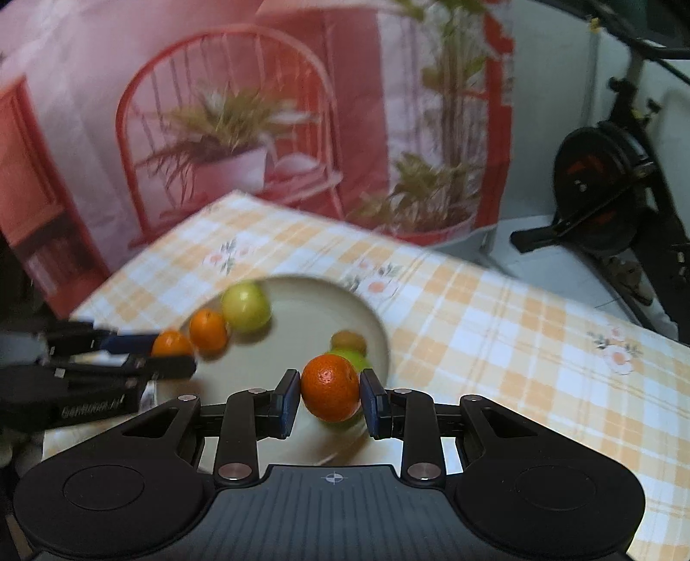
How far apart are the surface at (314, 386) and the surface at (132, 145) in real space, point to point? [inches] 22.1
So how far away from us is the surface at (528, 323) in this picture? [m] 0.269
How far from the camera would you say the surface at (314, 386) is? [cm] 14.1
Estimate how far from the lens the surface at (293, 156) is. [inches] 22.9
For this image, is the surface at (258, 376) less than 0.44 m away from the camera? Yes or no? Yes.
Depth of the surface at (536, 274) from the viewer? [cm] 100.6
